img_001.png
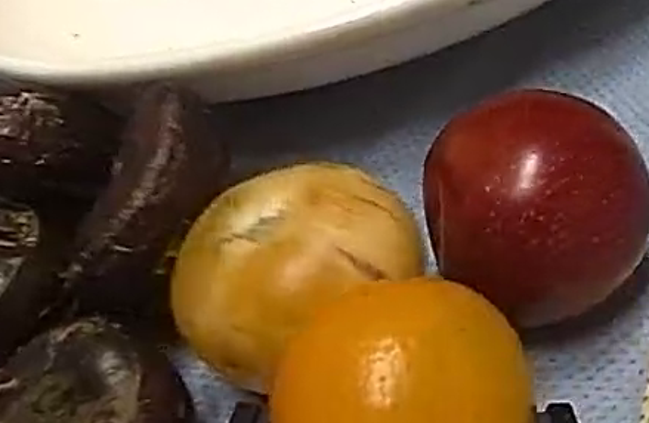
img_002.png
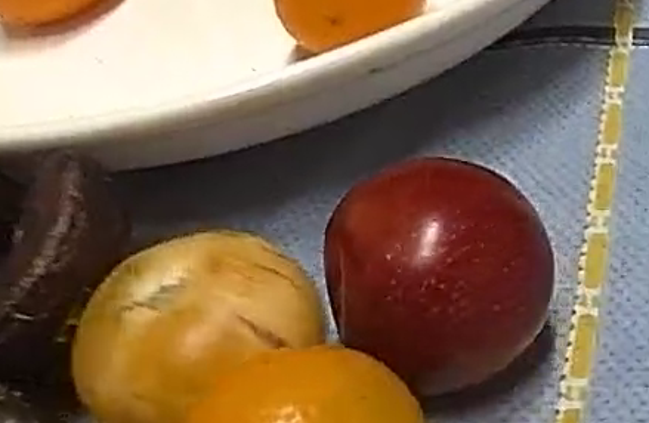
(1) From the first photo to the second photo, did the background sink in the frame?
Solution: yes
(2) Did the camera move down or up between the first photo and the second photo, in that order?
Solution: up
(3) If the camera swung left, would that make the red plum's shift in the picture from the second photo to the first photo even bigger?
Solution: yes
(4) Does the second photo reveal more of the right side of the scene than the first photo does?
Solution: yes
